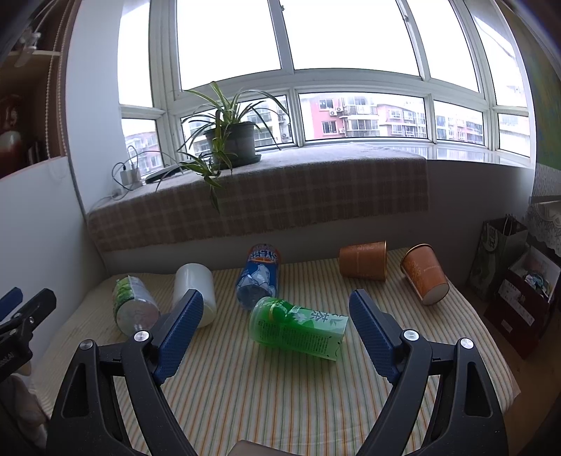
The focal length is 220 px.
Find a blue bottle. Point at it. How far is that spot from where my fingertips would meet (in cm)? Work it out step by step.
Where the fingertips would meet: at (278, 293), depth ≈ 12.9 cm
Blue bottle: at (258, 281), depth ≈ 30.4 cm
Ahead = object depth − fingertip depth = 30.4 − 12.9 = 17.5 cm
Right of the fingertips ≈ -2.8 cm
Down from the fingertips ≈ 3.1 cm
Total distance = √(ahead² + right² + down²) = √(17.5² + (-2.8)² + 3.1²) = 18.0 cm
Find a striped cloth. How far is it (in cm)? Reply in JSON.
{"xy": [232, 388], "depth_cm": 20.4}
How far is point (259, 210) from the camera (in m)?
0.437
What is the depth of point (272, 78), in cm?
89.5
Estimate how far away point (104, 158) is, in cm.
51.8
